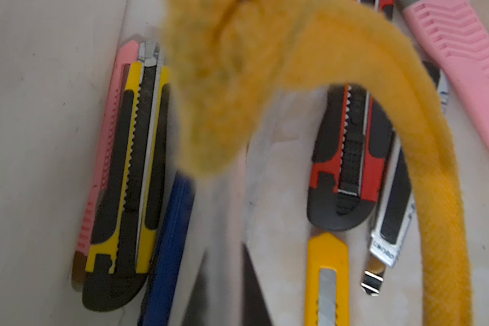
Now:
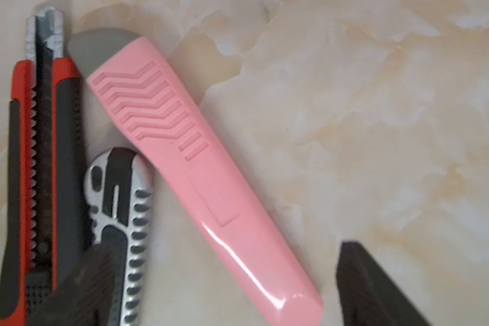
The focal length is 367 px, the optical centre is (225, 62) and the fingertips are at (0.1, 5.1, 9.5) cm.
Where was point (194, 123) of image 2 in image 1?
out of view
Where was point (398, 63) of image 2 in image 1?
out of view
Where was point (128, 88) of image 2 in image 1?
[444, 17]
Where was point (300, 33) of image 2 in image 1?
out of view
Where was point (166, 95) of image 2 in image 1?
[475, 27]
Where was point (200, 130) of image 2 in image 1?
out of view
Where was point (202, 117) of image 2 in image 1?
out of view
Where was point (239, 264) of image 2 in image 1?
out of view
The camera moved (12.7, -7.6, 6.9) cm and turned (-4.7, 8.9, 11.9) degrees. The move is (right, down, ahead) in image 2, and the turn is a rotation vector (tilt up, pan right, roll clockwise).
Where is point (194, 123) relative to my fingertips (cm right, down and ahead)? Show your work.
Same point in image 1: out of view, so can't triangulate
Estimated depth ≈ 15.9 cm
Right of the camera ≈ -1.3 cm
Down from the camera ≈ 2.4 cm
From the fingertips = (right, down, depth) - fingertips = (-1.3, 2.4, 15.9) - (0.1, 5.1, 9.5) = (-1.4, -2.7, 6.4) cm
Would closing now pinch that exact spot? no
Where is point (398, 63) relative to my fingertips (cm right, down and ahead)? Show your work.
Same point in image 1: out of view, so can't triangulate
Estimated depth ≈ 16.7 cm
Right of the camera = (x - centre x) * depth / focal length = (398 - 225) * 16.7 / 367 = 7.9 cm
Down from the camera = (y - centre y) * depth / focal length = (63 - 62) * 16.7 / 367 = 0.0 cm
From the fingertips = (right, down, depth) - fingertips = (7.9, 0.0, 16.7) - (0.1, 5.1, 9.5) = (7.8, -5.1, 7.2) cm
Would closing now pinch that exact spot? no
